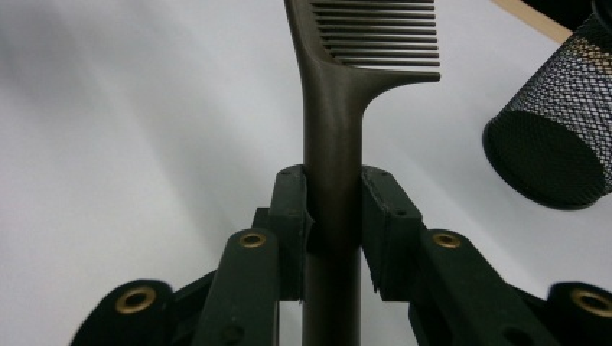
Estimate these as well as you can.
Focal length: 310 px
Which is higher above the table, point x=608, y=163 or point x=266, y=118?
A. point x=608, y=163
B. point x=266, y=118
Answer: A
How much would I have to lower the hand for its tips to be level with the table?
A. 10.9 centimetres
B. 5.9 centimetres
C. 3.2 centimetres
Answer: B
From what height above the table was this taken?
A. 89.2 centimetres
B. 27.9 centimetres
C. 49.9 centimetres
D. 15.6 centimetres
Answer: D
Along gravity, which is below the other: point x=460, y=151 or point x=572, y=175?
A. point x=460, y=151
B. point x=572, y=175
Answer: A
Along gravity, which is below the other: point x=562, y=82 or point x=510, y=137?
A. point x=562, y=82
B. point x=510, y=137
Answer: B
